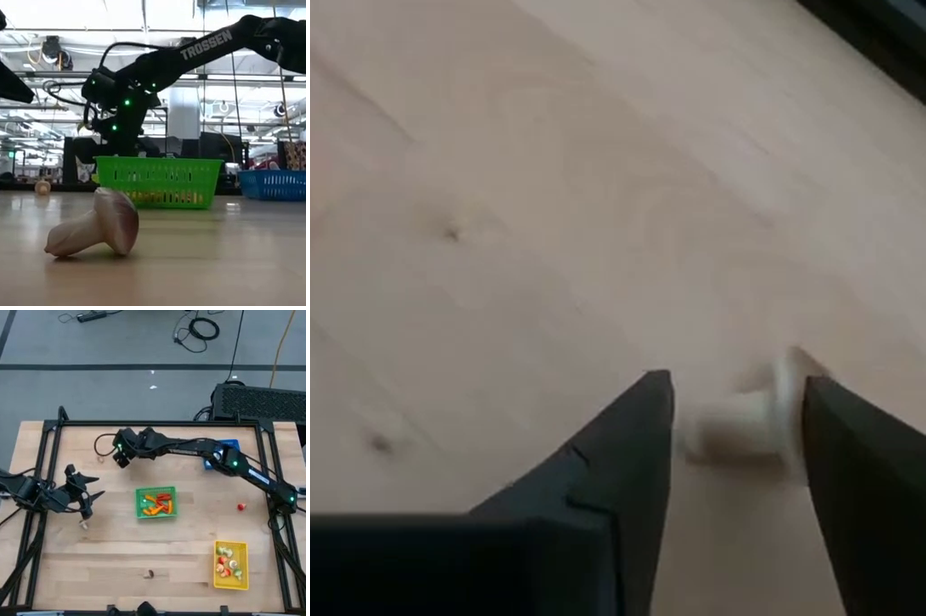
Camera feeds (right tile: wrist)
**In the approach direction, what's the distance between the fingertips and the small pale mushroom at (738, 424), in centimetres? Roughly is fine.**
Roughly 2 centimetres.

